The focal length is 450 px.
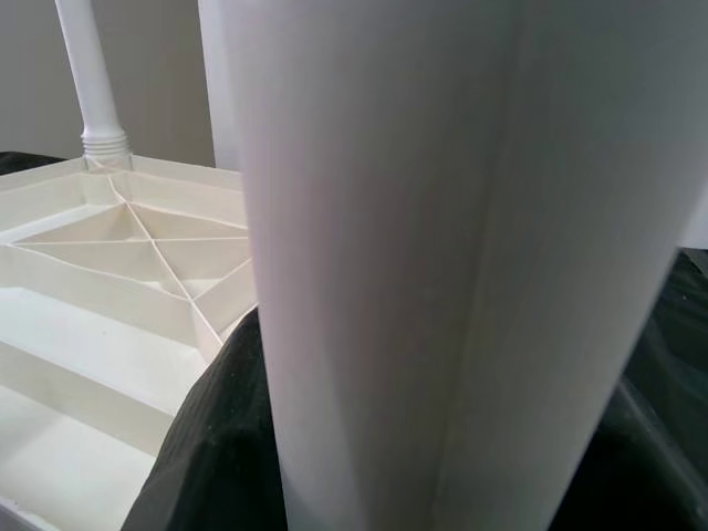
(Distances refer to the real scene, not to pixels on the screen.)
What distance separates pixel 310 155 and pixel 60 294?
301 mm

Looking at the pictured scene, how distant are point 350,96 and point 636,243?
0.115 ft

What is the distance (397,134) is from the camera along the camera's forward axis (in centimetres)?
4.4

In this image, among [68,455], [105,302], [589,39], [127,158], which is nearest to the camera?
[589,39]

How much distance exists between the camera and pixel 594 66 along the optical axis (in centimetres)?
4.0

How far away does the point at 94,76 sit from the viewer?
470 millimetres

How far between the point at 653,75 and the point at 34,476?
0.227 metres

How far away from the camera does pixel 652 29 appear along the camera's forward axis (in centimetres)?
3.9

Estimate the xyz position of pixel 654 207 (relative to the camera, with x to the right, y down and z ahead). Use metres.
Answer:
(0.032, -0.005, 0.048)

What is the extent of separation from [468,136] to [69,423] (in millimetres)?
227

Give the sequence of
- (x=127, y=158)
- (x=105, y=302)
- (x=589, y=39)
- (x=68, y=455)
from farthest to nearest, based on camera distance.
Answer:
1. (x=127, y=158)
2. (x=105, y=302)
3. (x=68, y=455)
4. (x=589, y=39)

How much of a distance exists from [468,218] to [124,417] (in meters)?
0.211

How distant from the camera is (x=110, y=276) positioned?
0.269 metres

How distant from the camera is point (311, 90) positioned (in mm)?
45

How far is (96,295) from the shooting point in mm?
274

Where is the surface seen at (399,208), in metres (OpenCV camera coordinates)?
(0.005, -0.005, 0.046)

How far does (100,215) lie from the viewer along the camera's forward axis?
353 mm

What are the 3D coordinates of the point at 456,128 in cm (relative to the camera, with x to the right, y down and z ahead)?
(1.0, -1.2, 4.3)

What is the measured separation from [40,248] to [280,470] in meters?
0.311

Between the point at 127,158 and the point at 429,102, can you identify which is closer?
the point at 429,102

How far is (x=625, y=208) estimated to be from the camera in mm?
47

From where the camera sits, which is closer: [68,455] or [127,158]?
[68,455]

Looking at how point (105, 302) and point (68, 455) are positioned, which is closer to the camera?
point (68, 455)
